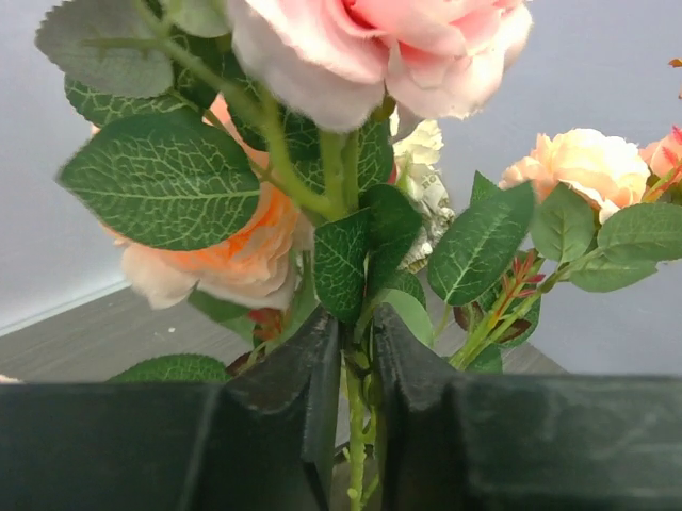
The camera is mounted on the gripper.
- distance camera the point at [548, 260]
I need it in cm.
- 24.5 centimeters
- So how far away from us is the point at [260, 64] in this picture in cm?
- 8.8 centimeters
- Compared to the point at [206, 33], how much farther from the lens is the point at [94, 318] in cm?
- 51.1 centimeters
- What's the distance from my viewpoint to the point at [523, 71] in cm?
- 56.1 centimeters
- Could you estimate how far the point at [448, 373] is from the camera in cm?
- 8.6 centimeters
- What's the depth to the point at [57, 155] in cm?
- 52.9 centimeters
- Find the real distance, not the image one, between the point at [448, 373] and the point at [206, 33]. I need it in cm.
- 8.5 centimeters
